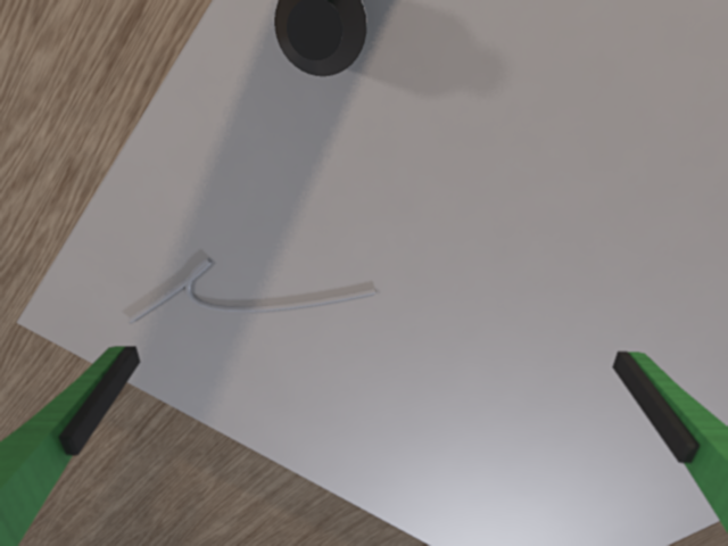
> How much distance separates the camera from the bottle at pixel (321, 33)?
about 25.1 cm
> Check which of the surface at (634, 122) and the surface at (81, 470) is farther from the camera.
the surface at (81, 470)
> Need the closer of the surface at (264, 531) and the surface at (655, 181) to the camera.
the surface at (655, 181)
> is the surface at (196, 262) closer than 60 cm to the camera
yes
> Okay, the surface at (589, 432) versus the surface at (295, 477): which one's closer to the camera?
the surface at (589, 432)
